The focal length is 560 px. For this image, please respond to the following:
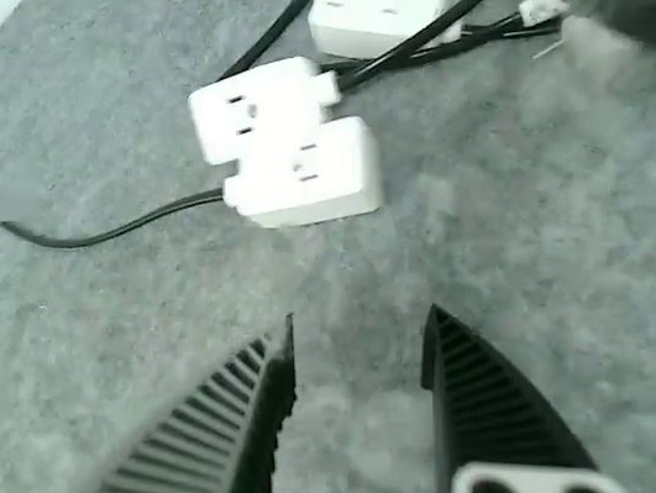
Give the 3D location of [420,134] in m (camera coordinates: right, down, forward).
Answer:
(0.035, -0.042, 0.206)

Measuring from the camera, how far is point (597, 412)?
6.00 inches

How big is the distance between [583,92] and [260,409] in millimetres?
156

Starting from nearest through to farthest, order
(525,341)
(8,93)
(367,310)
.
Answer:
(525,341), (367,310), (8,93)

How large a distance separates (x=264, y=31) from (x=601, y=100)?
15.2 centimetres

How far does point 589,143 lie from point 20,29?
0.327m

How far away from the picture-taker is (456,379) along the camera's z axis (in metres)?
0.105

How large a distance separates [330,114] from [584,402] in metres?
0.140

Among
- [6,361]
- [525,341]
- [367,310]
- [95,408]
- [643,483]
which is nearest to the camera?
[643,483]

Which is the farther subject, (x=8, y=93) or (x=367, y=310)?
(x=8, y=93)

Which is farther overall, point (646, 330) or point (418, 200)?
point (418, 200)

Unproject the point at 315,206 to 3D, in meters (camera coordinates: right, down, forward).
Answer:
(-0.004, -0.014, 0.192)

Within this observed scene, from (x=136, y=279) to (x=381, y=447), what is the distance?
0.123 meters

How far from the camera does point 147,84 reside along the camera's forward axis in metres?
0.276

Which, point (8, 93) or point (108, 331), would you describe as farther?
point (8, 93)

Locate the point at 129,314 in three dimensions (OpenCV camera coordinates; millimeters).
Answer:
(-79, 27, 227)

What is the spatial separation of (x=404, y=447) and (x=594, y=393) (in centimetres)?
5.7

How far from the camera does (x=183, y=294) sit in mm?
221

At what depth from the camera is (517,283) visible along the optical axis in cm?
17.3

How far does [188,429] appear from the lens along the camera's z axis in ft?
0.305

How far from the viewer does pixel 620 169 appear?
6.82 inches

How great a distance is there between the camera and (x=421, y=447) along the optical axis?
16.6 cm

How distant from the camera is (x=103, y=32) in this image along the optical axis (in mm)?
306
